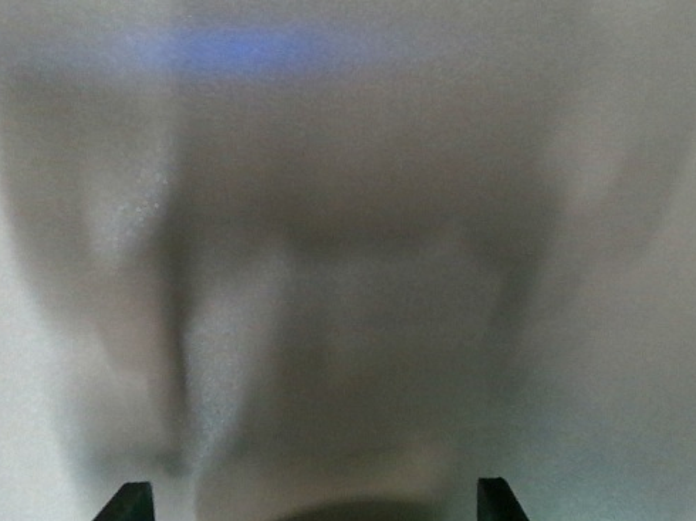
* **depth to pixel (534, 196) (millimetres):** 131
* **depth at pixel (338, 510) (millimetres):** 182
* **lens-to-pixel (514, 283) distance (millimetres):** 143
* **pixel (438, 121) depth (millimetres):** 119
* **pixel (320, 341) observed depth (millimetres):** 146
* **straight-line distance pixel (438, 121) to pixel (320, 341) (millimetres):** 64
* **d(pixel (338, 510), pixel (287, 196)) (millimetres):** 115
* **straight-line distance pixel (534, 196) to pixel (500, 493) (millimetres):** 73
